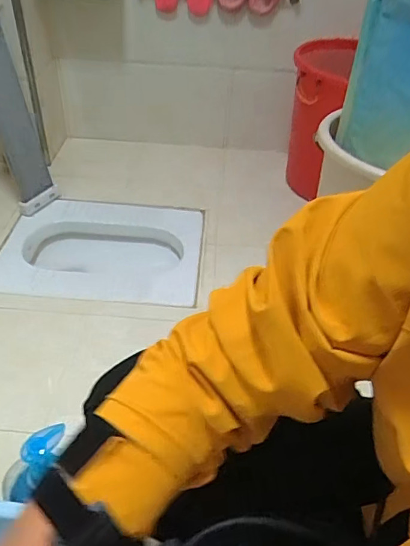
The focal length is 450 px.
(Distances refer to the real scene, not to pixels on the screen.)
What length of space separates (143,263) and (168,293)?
0.406ft

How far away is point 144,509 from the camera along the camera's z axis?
27.4 cm

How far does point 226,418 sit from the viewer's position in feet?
0.963

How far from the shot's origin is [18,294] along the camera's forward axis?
1.083m

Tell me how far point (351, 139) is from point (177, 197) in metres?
0.740

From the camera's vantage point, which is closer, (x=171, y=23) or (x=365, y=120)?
(x=365, y=120)

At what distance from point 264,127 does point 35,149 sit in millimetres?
786

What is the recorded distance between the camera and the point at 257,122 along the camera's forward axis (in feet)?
5.230

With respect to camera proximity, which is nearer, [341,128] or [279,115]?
[341,128]

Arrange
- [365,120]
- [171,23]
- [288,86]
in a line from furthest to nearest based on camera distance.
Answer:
[288,86]
[171,23]
[365,120]

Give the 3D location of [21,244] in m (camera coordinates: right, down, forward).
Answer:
(-0.490, -0.076, 1.209)

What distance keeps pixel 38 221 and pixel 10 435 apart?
0.630m

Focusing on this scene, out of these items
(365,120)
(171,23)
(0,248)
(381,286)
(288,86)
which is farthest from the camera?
(288,86)

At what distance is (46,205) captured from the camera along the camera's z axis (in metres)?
1.285

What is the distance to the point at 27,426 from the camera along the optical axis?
926 millimetres

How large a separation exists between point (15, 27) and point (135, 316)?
84.7cm

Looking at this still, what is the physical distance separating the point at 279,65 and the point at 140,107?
46.6 cm

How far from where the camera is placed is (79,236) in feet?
4.279

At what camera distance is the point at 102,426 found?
0.292 metres

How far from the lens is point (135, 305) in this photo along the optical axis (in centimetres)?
107.2

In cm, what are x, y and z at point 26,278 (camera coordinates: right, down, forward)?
(-44.6, 1.3, 112.6)

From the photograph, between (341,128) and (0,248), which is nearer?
(341,128)

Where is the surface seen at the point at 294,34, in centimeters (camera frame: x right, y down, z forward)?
(27.0, -72.4, 137.3)
